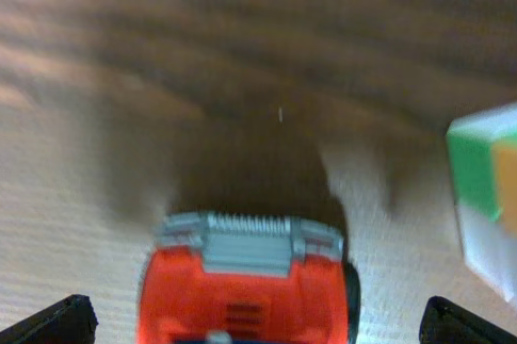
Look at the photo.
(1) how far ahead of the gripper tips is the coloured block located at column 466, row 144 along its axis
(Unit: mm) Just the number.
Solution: 25
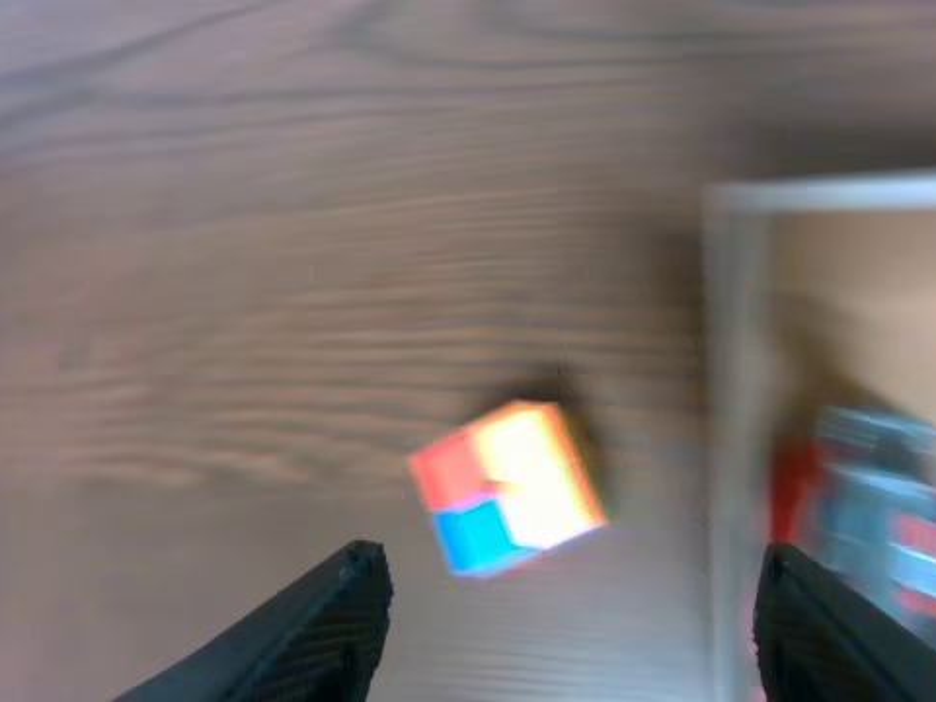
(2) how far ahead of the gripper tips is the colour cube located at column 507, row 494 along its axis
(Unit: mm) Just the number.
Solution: 113
